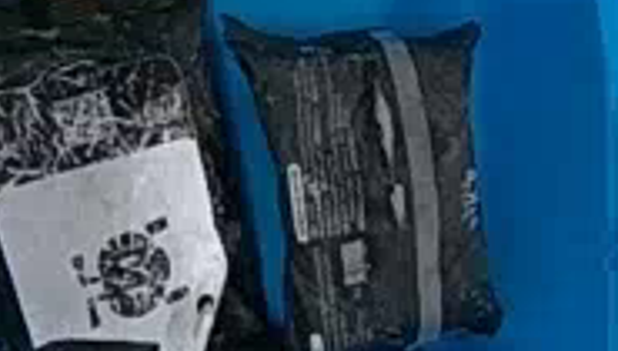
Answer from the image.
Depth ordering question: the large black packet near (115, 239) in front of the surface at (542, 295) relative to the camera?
Yes
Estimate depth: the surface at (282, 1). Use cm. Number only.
25.8
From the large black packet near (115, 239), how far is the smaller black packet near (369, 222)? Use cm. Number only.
7.1
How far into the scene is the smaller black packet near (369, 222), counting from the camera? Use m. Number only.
0.216
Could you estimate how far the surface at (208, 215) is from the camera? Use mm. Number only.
224
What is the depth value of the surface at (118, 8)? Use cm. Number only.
21.6
